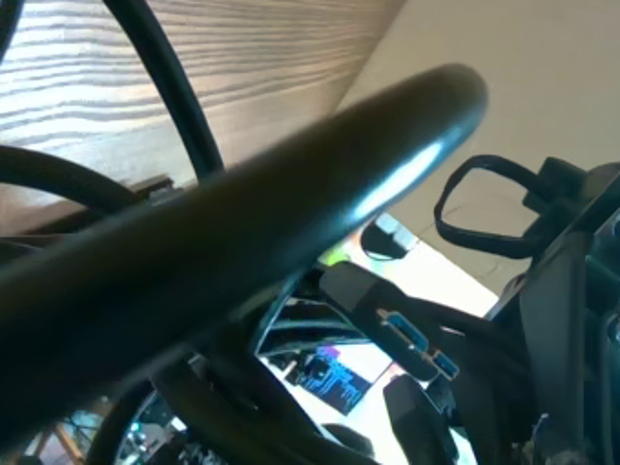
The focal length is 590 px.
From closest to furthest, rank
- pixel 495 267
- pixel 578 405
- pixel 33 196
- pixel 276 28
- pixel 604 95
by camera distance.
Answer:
pixel 578 405
pixel 33 196
pixel 276 28
pixel 604 95
pixel 495 267

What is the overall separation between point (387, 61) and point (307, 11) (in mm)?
294

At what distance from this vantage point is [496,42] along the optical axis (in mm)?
759

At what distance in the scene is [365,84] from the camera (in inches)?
33.79

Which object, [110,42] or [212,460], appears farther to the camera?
[110,42]

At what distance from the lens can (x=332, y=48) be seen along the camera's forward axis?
2.255 feet

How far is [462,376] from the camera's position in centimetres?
13.6

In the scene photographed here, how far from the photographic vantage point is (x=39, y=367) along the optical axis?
1.92 inches

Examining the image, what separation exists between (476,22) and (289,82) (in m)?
0.28

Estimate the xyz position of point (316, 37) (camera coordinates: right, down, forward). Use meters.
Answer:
(0.008, -0.203, 0.624)

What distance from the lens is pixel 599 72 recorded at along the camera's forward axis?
28.19 inches

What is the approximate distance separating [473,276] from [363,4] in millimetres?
425

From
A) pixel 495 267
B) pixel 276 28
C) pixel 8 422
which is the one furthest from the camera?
pixel 495 267

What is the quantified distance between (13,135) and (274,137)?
0.41 meters

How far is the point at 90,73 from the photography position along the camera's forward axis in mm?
376

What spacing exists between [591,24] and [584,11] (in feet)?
0.06

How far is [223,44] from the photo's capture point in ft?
1.58

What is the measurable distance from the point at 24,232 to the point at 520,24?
61.8cm

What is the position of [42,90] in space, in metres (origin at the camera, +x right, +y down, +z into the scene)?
(-0.148, -0.080, 0.354)

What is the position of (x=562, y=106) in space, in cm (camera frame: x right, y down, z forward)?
(33.4, -16.7, 74.9)

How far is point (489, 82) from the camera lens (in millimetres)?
778

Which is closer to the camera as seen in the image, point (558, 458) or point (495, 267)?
point (558, 458)
